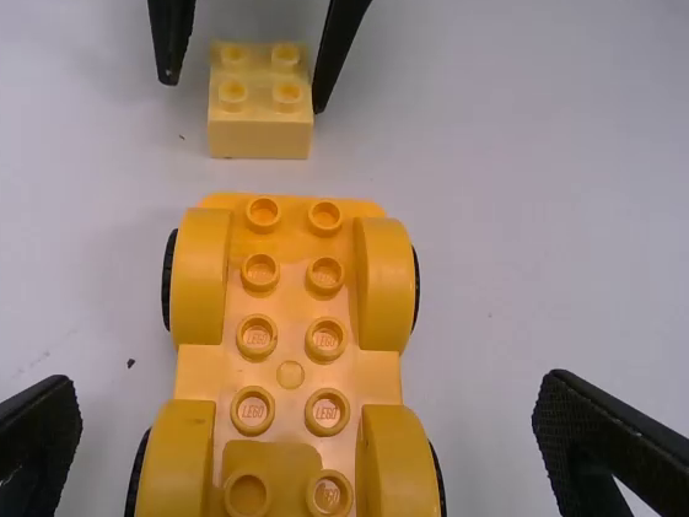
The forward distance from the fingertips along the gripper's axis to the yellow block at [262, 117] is 75 mm.
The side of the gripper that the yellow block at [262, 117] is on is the left.
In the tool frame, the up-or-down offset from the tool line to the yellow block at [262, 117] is 39 mm up.
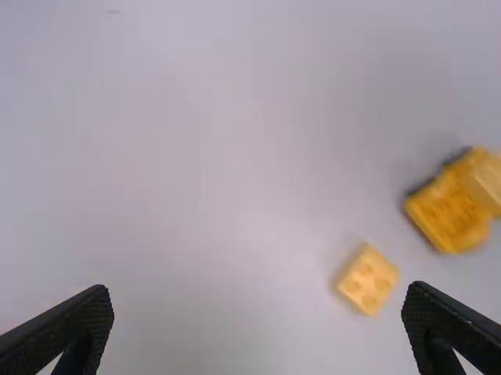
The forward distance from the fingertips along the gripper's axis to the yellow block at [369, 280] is 100 mm.
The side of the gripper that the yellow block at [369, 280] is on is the right.
